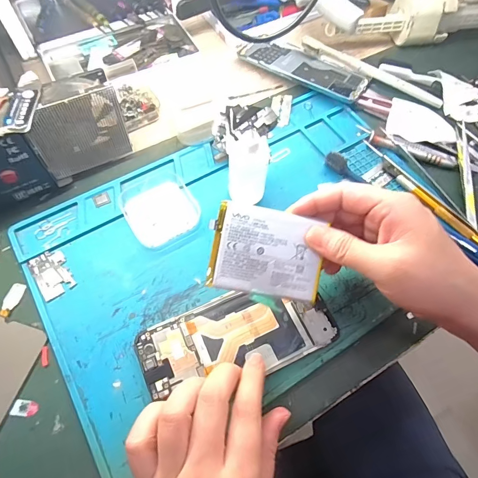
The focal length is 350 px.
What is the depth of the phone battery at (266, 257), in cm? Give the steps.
Edges: (212, 243), (322, 261)
Actual span ≈ 8.2 cm
Span in pixels = √((322 - 212)² + (261 - 243)²) = 111 px
Depth = focal length · actual span / span in pixels = 350 · 8.2 / 111 = 25.9 cm
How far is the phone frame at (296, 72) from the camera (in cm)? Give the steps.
Edges: (245, 45), (362, 93)
Actual span ≈ 15.6 cm
Span in pixels = √((362 - 245)² + (93 - 45)²) = 126 px
Depth = focal length · actual span / span in pixels = 350 · 15.6 / 126 = 43.3 cm
